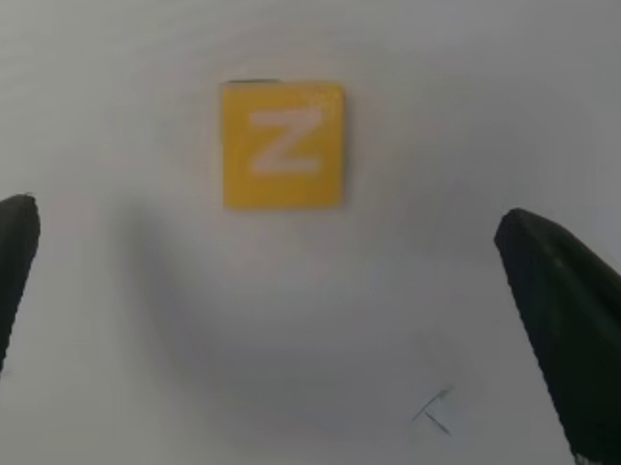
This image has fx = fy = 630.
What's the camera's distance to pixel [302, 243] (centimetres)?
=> 17.9
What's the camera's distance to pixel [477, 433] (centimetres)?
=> 21.2
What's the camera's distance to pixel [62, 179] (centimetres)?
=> 16.1
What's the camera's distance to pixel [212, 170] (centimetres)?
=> 16.8
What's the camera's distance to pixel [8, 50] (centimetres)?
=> 14.8
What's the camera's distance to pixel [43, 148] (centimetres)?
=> 15.7
